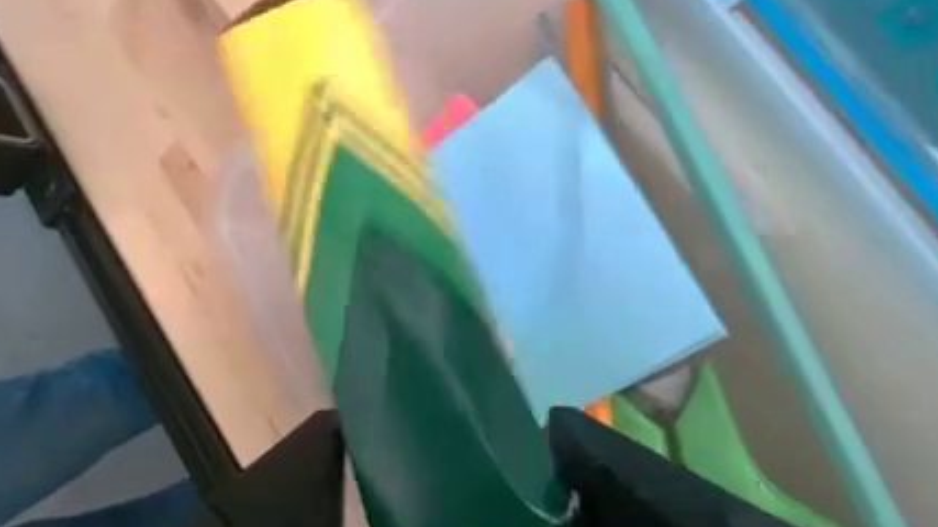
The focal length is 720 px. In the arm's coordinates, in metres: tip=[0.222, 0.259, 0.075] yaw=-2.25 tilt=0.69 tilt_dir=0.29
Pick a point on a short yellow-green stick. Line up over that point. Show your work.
Short yellow-green stick: at (356, 249)
Where the gripper would land: (455, 439)
Error right in the picture ≈ -0.001 m
Error up in the picture ≈ 0.027 m
Picture right, in the arm's axes = (cos(yaw), sin(yaw)) = (cos(-2.25), sin(-2.25)) = (-0.628, -0.778)
Picture up, in the arm's axes = (-sin(yaw), cos(yaw)) = (0.778, -0.628)
Move = error right × picture right + error up × picture up = -0.001 × (-0.628, -0.778) + 0.027 × (0.778, -0.628) = (0.022, -0.016) m
Target = tip + move = (0.222, 0.259) + (0.022, -0.016) = (0.244, 0.243) m
Distance to move = √(0.022² + (-0.016)²) = 0.027 m
Lined up before moving (within 0.02 m)? 0.027 ≥ 0.02, so no
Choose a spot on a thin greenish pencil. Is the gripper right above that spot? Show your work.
Thin greenish pencil: at (752, 253)
Where the gripper would land: (455, 439)
Error right in the picture ≈ 0.032 m
Error up in the picture ≈ 0.034 m
Picture right, in the arm's axes = (cos(yaw), sin(yaw)) = (cos(-2.25), sin(-2.25)) = (-0.628, -0.778)
Picture up, in the arm's axes = (-sin(yaw), cos(yaw)) = (0.778, -0.628)
Move = error right × picture right + error up × picture up = 0.032 × (-0.628, -0.778) + 0.034 × (0.778, -0.628) = (0.006, -0.046) m
Target = tip + move = (0.222, 0.259) + (0.006, -0.046) = (0.228, 0.213) m
Distance to move = √(0.006² + (-0.046)²) = 0.046 m
Lined up (within 0.02 m)? 0.046 ≥ 0.02, so no
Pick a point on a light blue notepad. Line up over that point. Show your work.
Light blue notepad: at (594, 249)
Where the gripper would land: (455, 439)
Error right in the picture ≈ 0.002 m
Error up in the picture ≈ 0.034 m
Picture right, in the arm's axes = (cos(yaw), sin(yaw)) = (cos(-2.25), sin(-2.25)) = (-0.628, -0.778)
Picture up, in the arm's axes = (-sin(yaw), cos(yaw)) = (0.778, -0.628)
Move = error right × picture right + error up × picture up = 0.002 × (-0.628, -0.778) + 0.034 × (0.778, -0.628) = (0.025, -0.023) m
Target = tip + move = (0.222, 0.259) + (0.025, -0.023) = (0.247, 0.236) m
Distance to move = √(0.025² + (-0.023)²) = 0.034 m
Lined up before moving (within 0.02 m)? 0.034 ≥ 0.02, so no
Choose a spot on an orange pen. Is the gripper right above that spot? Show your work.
Orange pen: at (583, 34)
Where the gripper would land: (455, 439)
Error right in the picture ≈ -0.005 m (measured in the arm's xy plane; from this camera angle, the point appears right of the landing spot)
Error up in the picture ≈ 0.089 m
Picture right, in the arm's axes = (cos(yaw), sin(yaw)) = (cos(-2.25), sin(-2.25)) = (-0.628, -0.778)
Picture up, in the arm's axes = (-sin(yaw), cos(yaw)) = (0.778, -0.628)
Move = error right × picture right + error up × picture up = -0.005 × (-0.628, -0.778) + 0.089 × (0.778, -0.628) = (0.072, -0.052) m
Target = tip + move = (0.222, 0.259) + (0.072, -0.052) = (0.294, 0.207) m
Distance to move = √(0.072² + (-0.052)²) = 0.089 m
Lined up (within 0.02 m)? 0.089 ≥ 0.02, so no
